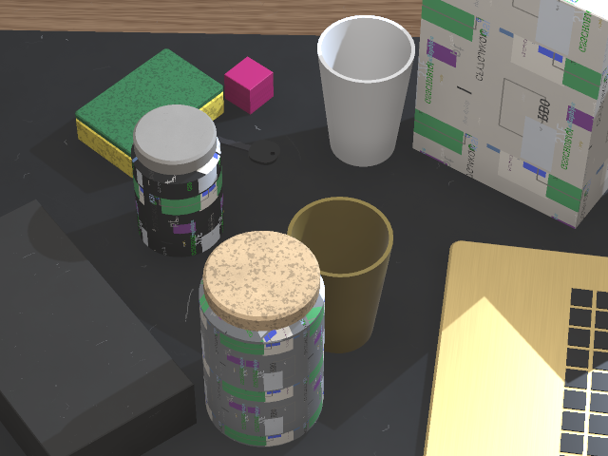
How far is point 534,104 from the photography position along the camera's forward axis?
1.416m

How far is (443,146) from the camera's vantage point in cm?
151.2

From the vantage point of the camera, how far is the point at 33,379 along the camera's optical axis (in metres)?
1.325

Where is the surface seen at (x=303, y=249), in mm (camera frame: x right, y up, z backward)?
(0, -14, -1274)

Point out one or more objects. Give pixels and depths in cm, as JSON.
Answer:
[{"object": "sponge", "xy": [141, 96], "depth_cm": 153.2}, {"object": "cup", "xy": [365, 103], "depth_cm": 145.8}]

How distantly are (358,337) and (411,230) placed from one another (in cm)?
12.7

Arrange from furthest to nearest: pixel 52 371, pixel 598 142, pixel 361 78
pixel 361 78, pixel 598 142, pixel 52 371

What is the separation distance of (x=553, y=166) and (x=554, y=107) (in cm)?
6.0

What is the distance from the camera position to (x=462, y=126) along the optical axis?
148.2 cm

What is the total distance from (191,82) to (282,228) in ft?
0.504

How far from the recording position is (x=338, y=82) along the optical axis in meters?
1.447

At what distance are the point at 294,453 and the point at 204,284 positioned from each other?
0.161 metres

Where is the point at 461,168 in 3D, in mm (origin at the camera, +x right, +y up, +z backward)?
(125, 47, -1516)

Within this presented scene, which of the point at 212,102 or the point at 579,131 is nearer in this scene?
the point at 579,131

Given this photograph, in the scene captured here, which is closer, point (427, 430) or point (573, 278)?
point (427, 430)

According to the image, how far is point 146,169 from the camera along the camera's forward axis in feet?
4.580

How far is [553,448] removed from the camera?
133.1 cm

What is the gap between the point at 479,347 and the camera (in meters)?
1.390
